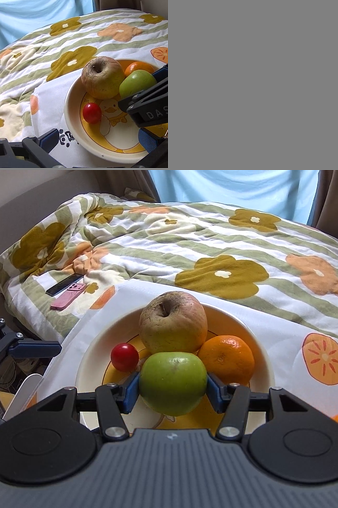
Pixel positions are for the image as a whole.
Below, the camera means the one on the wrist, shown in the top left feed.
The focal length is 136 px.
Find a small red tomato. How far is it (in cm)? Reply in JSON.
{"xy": [92, 113], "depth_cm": 19.7}
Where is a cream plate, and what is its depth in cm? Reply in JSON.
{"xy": [72, 118], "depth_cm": 19.9}
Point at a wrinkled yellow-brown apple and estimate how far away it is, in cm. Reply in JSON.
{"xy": [102, 77], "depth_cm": 19.7}
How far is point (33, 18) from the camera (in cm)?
111.3
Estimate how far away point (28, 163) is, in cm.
6.0
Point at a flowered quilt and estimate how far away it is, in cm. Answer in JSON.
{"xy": [46, 46], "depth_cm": 81.9}
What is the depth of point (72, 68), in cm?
60.2
